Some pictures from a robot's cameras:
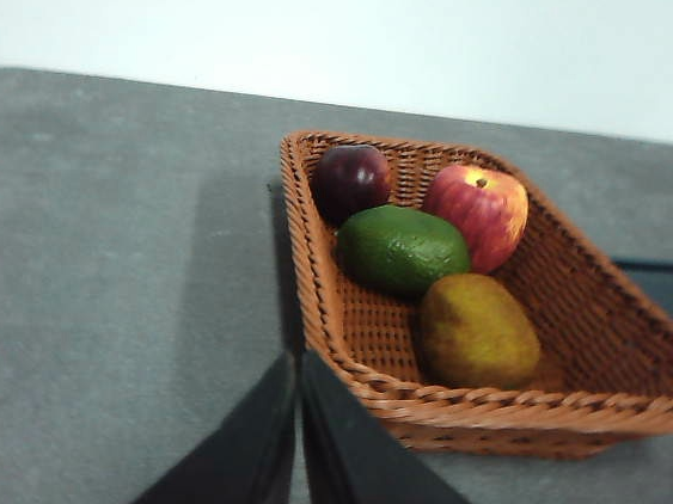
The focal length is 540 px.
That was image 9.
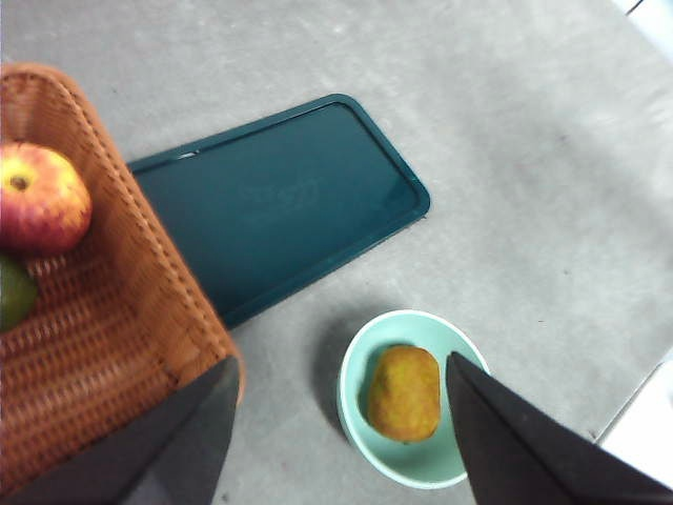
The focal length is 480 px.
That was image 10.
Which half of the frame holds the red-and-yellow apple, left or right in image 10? Left
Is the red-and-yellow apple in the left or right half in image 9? Right
